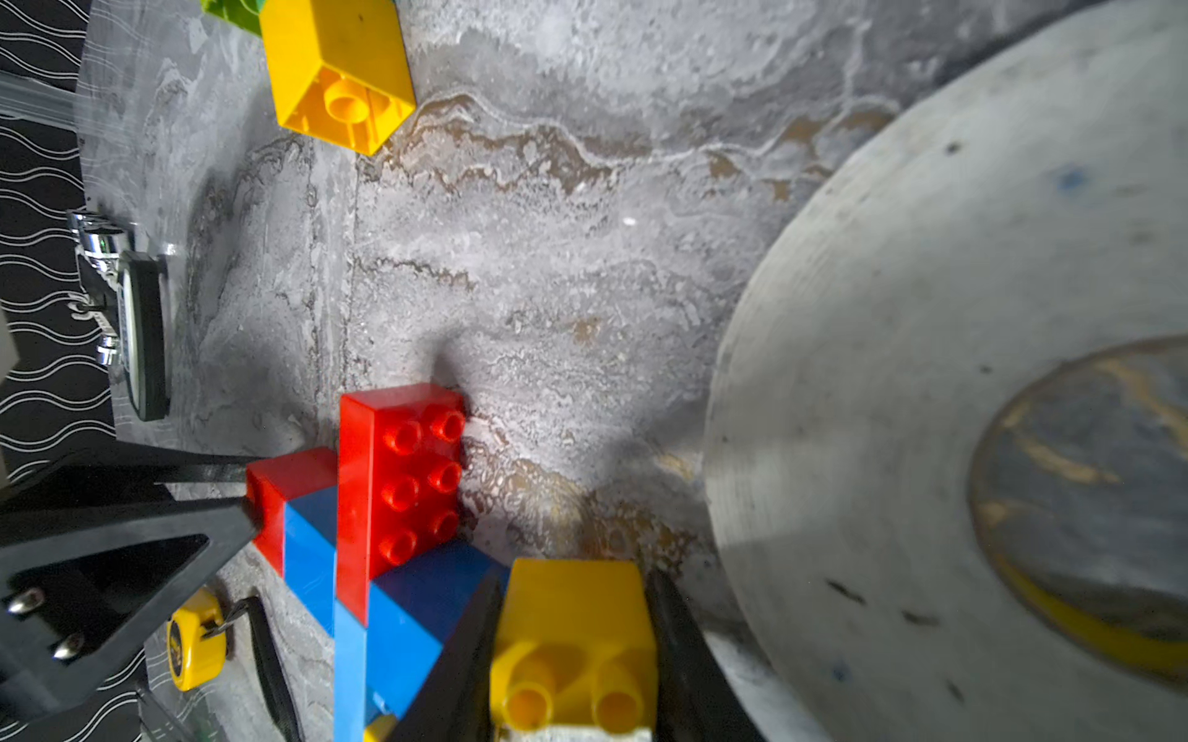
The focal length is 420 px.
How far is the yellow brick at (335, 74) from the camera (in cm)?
13.3
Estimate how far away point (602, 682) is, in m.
0.074
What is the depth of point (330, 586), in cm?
14.0
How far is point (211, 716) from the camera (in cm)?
34.9
